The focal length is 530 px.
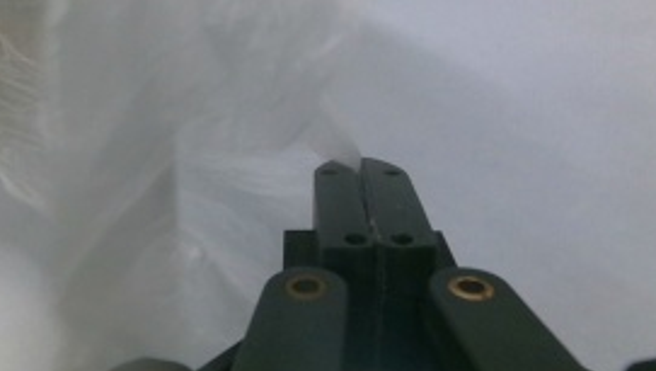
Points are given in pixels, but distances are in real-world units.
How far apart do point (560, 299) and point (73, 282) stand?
0.121 m

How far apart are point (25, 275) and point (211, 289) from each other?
0.050 meters

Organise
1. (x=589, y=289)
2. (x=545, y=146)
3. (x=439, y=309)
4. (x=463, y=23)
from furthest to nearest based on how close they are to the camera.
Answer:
(x=463, y=23) > (x=545, y=146) > (x=589, y=289) > (x=439, y=309)

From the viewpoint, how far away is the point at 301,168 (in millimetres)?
157

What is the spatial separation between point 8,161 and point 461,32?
0.499ft

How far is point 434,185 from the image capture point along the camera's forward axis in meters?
0.148

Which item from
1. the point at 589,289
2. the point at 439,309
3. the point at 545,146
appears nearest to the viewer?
the point at 439,309

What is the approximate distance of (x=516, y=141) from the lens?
15.3 cm

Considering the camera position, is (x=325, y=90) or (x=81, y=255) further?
(x=325, y=90)

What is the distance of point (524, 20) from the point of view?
17.8 cm

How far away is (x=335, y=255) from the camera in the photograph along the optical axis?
81mm

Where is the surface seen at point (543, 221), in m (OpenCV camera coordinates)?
(0.056, 0.009, 0.140)

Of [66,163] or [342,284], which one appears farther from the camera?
[66,163]

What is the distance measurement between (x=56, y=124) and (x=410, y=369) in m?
0.135

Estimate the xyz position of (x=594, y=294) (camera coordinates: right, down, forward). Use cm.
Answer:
(6.4, 2.6, 12.9)

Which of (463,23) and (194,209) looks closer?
(194,209)

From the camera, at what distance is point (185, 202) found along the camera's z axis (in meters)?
0.147

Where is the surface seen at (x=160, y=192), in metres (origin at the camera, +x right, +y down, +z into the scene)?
(-0.048, 0.002, 0.150)

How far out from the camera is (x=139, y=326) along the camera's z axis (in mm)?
124

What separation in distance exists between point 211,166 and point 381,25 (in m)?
0.077

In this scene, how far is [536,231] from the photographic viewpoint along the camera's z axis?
0.455ft

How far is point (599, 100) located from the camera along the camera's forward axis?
158 millimetres
